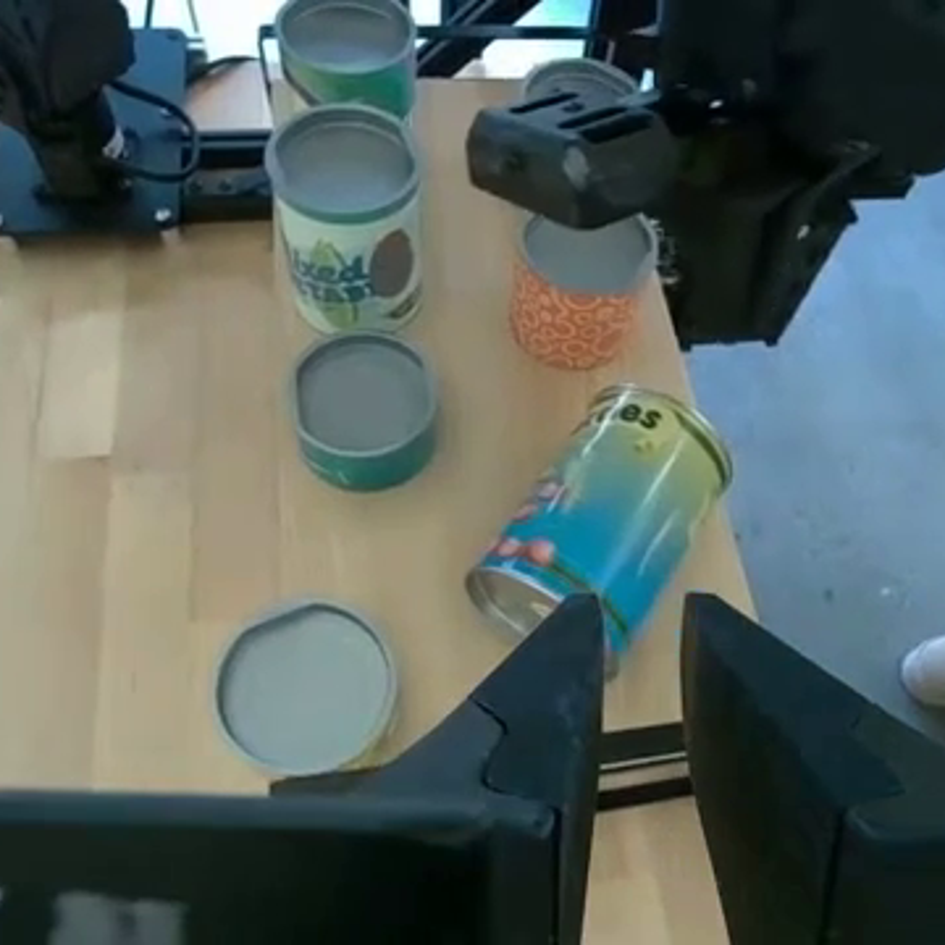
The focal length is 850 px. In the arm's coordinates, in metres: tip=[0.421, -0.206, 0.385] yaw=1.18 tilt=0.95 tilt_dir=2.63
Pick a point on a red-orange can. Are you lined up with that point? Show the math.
Red-orange can: pixel (576, 295)
Where the gripper would land if lowered straight down: (452, 941)
Error right in the image ≈ 0.027 m
Error up in the image ≈ 0.235 m
Image right, in the arm's axes = (cos(yaw), sin(yaw)) = (cos(1.18), sin(1.18)) = (0.381, 0.925)
Image up, in the arm's axes = (-sin(yaw), cos(yaw)) = (-0.925, 0.381)
Move = error right × image right + error up × image up = 0.027 × (0.381, 0.925) + 0.235 × (-0.925, 0.381) = (-0.207, 0.115) m
Goal = tip + move = (0.421, -0.206) + (-0.207, 0.115) = (0.214, -0.091) m
Distance to move = √((-0.207)² + 0.115²) = 0.237 m
Lined up (within 0.02 m)? 0.237 ≥ 0.02, so no
